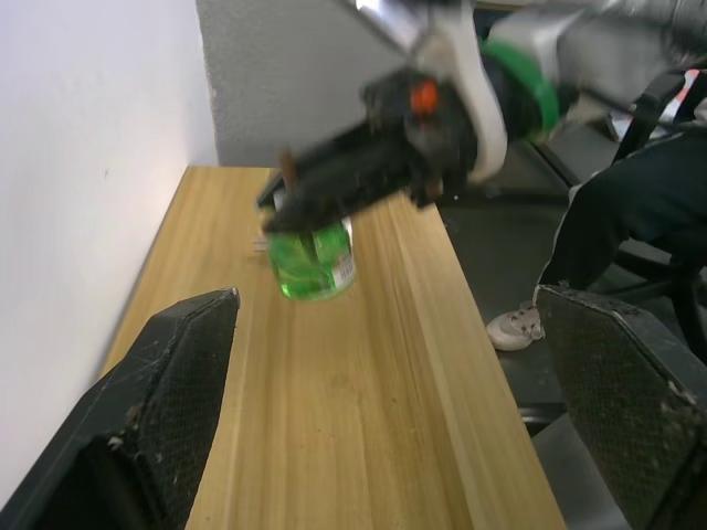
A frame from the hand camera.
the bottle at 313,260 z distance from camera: 22.1 cm
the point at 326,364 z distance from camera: 31.8 cm
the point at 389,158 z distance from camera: 18.8 cm
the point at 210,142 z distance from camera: 61.3 cm
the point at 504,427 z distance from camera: 28.7 cm
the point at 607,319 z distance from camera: 7.7 cm
